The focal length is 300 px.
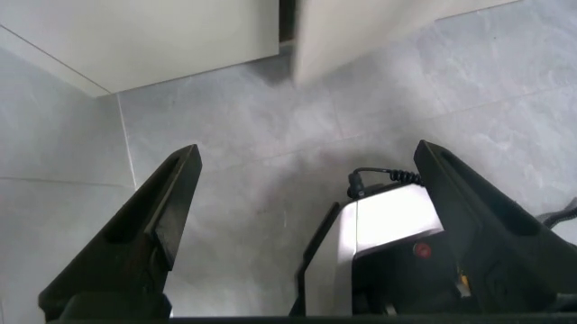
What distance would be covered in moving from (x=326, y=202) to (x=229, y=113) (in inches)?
13.38

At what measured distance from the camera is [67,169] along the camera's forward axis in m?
0.51

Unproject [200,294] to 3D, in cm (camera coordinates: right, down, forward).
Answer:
(-21.0, 31.8, 71.3)

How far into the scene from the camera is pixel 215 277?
0.72m

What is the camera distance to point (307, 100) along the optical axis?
777 millimetres

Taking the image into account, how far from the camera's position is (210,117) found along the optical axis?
0.75m

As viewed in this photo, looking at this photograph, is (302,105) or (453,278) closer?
(453,278)

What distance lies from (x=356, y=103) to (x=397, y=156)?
7.01 inches

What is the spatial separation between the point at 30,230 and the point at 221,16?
0.44m

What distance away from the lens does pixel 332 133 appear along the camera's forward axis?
2.534 feet

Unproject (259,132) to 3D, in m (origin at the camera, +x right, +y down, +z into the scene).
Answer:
(-0.071, -0.084, 0.760)

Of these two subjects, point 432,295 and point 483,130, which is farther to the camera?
point 483,130

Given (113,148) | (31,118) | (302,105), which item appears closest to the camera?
(31,118)

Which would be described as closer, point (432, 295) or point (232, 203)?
point (432, 295)

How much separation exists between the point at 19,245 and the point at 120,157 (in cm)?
33.3

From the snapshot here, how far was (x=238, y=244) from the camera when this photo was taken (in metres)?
0.73

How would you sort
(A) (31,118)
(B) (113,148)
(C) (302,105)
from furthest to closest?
(C) (302,105) > (B) (113,148) > (A) (31,118)

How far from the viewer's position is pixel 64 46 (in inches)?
18.40

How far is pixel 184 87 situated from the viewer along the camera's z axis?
0.76m

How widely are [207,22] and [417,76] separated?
58.8 centimetres

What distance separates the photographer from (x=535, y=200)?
31.08 inches

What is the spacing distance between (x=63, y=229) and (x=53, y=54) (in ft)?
0.94

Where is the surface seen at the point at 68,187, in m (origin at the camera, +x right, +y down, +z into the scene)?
(-0.375, 0.039, 0.499)
